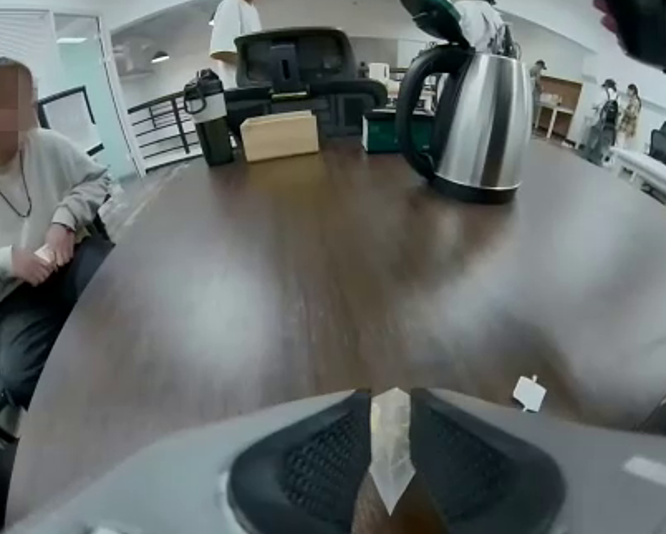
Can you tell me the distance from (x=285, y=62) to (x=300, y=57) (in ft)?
0.141

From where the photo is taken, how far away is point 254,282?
0.793ft

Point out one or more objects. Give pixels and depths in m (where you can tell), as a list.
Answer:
- tea bag (390,448)
- kettle (474,123): 0.265 m

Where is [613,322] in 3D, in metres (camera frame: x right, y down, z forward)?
(0.245, 0.052, 0.133)

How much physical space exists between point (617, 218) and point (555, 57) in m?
6.458

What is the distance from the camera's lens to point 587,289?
167mm

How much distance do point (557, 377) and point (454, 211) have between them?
238mm

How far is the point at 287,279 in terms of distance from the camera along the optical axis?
0.783 feet

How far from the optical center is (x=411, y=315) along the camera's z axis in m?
0.186

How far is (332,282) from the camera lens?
0.744ft

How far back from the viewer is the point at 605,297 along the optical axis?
153 mm

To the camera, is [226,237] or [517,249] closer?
[517,249]

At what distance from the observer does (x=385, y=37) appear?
18.289ft

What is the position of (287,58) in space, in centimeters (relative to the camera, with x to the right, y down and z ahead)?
(-13.1, -48.8, 50.5)

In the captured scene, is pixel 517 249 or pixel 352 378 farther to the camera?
pixel 517 249

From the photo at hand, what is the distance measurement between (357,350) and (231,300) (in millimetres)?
126

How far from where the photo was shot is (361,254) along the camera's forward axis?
0.828 ft

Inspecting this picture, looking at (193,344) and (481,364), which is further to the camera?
(193,344)
